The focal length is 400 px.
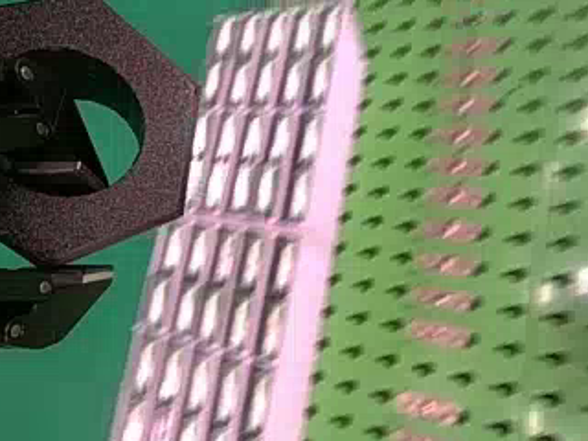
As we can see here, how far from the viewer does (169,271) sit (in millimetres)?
539

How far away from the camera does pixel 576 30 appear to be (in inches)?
23.62

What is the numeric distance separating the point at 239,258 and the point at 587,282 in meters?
0.45

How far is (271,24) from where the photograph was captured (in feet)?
1.93

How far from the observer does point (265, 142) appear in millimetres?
543

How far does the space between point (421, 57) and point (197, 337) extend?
0.56 m

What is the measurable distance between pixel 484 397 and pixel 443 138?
1.221ft

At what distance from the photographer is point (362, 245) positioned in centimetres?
62.4

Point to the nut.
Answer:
(164, 120)

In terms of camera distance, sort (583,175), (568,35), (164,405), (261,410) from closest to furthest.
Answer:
1. (261,410)
2. (164,405)
3. (583,175)
4. (568,35)

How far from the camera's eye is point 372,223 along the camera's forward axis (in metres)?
0.63

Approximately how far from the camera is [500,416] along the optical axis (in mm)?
514

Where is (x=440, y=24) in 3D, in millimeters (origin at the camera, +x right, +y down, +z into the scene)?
(243, -327, 674)

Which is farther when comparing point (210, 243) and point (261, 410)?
point (210, 243)

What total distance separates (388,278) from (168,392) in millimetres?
346

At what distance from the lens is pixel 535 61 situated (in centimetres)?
60.7

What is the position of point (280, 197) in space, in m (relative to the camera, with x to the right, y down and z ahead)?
(-0.019, -0.030, 0.515)
